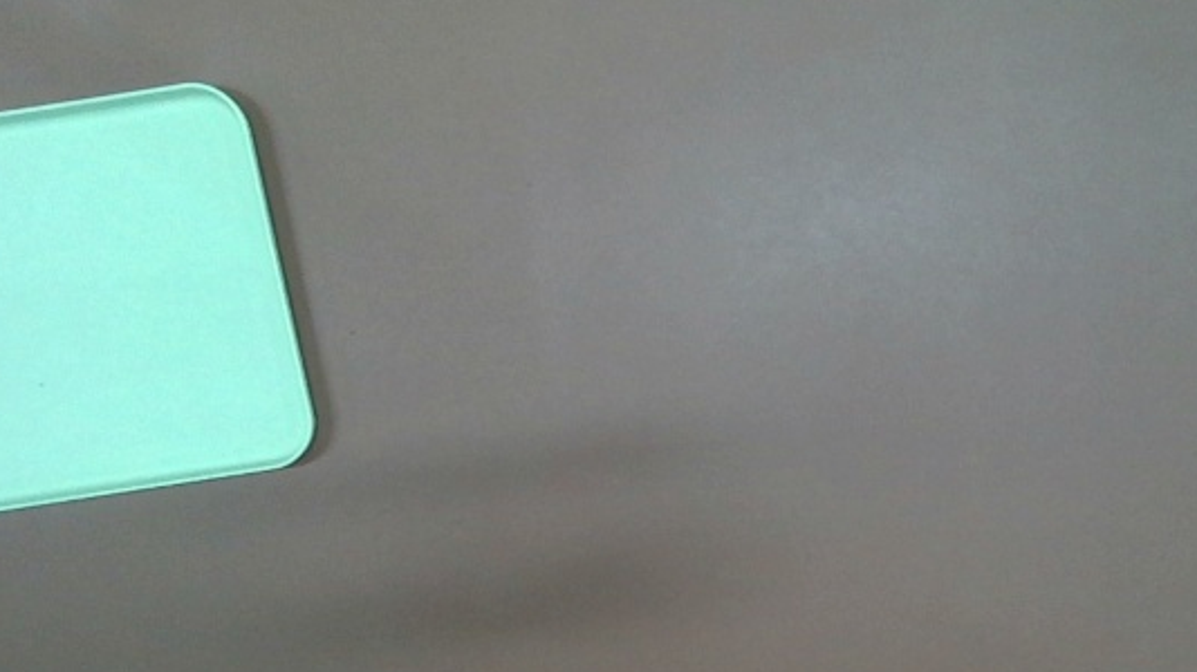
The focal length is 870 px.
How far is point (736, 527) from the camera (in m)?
0.628
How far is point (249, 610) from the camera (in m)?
0.640
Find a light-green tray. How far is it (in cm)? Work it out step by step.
Pixel: (146, 361)
Edge pixels: (96, 100), (154, 485)
Size in pixels = sqrt((154 - 96)^2 + (485 - 100)^2) = 389 px
Physical size ≈ 26.7 cm
Distance from the camera = focal length * physical size / size in pixels = 870 * 26.7 / 389 = 59.7 cm
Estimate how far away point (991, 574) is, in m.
0.632
